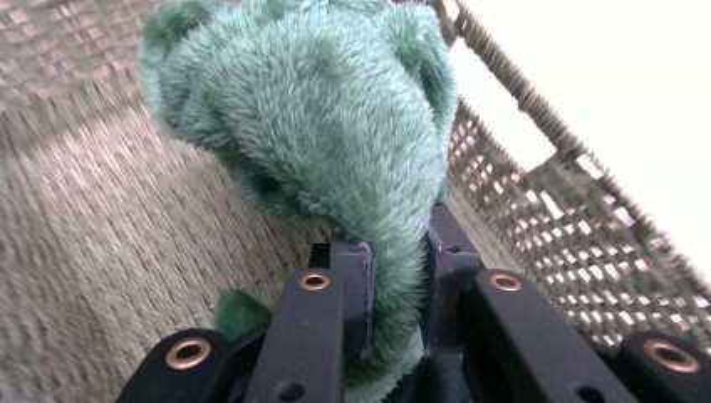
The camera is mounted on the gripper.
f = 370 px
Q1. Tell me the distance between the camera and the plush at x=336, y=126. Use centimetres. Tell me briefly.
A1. Close to 8.0cm.

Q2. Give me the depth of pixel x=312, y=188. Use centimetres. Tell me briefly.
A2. It's about 8.3cm away.

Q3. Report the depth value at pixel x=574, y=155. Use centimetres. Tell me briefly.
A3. 17.0cm from the camera.

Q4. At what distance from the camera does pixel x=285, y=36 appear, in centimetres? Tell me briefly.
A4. That's 8.3cm.

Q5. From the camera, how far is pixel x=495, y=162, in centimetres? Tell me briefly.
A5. About 22.2cm.

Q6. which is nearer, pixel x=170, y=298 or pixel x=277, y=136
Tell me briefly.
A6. Going with pixel x=277, y=136.

